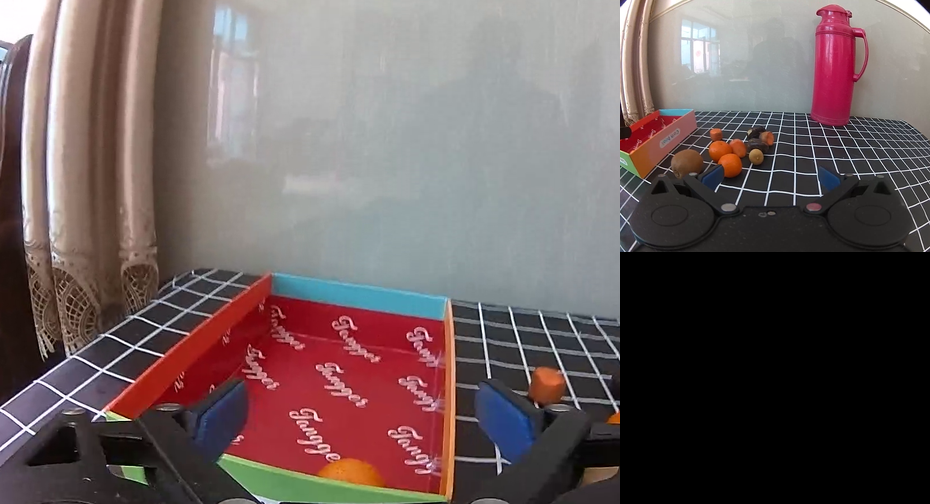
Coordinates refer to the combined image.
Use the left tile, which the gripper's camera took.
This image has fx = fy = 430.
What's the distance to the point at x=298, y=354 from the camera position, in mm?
369

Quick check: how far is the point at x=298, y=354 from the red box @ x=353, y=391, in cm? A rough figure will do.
7

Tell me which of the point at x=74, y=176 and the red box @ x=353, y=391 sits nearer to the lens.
red box @ x=353, y=391

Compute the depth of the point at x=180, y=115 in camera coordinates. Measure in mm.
617

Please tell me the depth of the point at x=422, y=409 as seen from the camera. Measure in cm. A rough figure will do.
29

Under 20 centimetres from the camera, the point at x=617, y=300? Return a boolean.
false

